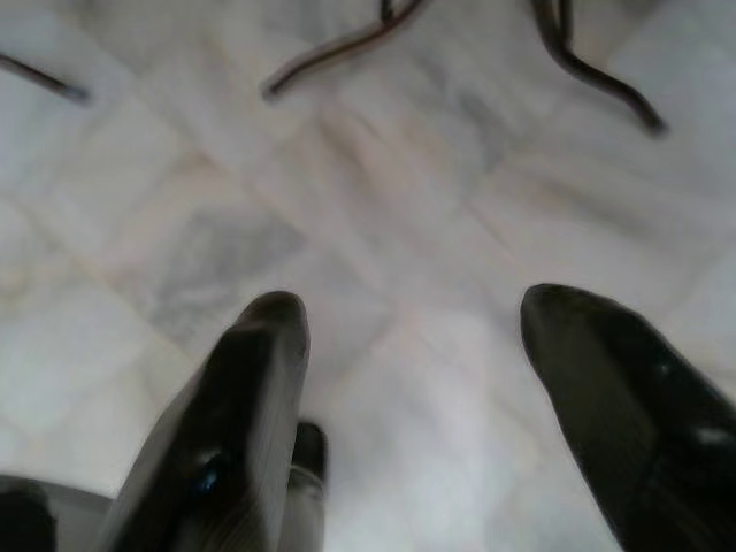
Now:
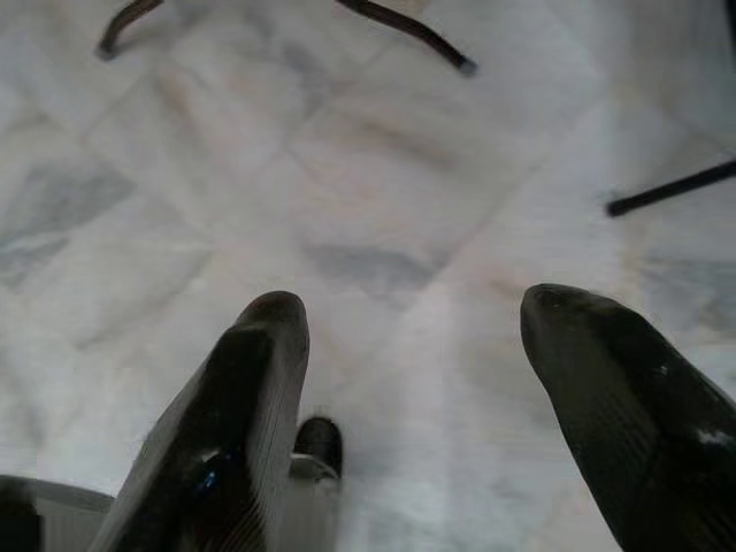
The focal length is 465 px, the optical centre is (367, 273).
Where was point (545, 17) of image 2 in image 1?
[732, 72]
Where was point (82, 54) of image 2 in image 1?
[247, 95]
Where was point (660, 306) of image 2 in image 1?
out of view
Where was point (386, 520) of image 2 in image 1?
out of view
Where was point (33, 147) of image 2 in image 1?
[196, 190]
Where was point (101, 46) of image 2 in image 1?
[272, 89]
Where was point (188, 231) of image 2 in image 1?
[371, 292]
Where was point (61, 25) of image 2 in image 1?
[224, 64]
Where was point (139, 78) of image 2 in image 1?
[305, 122]
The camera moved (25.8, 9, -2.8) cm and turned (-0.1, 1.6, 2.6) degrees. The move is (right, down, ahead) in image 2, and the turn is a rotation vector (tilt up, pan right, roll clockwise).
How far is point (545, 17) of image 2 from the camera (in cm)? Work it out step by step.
In image 1: (732, 72)
Lens distortion: small
Without the rotation = (732, 72) rotated by (0.1, -1.6, -2.6) degrees = (703, 59)
Disparity in x = 703 - 545 = 158 px
Pixels from centre = 703 - 367 = 336 px
Depth = (focal length × move right - pixels from centre × move ahead) / disparity = (465 × 25.8 - 336 × (-2.8)) / 158 = (11997 - (-940.8)) / 158 = 12937.8 / 158 = 81.9 cm
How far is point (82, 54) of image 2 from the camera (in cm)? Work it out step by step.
In image 1: (247, 95)
Lens distortion: small
Without the rotation = (247, 95) rotated by (0.1, -1.6, -2.6) degrees = (225, 99)
Disparity in x = 225 - 82 = 143 px
Pixels from centre = 225 - 367 = -142 px
Depth = (focal length × move right - pixels from centre × move ahead) / disparity = (465 × 25.8 - (-142) × (-2.8)) / 143 = (11997 - 397.6) / 143 = 11599.4 / 143 = 81.1 cm
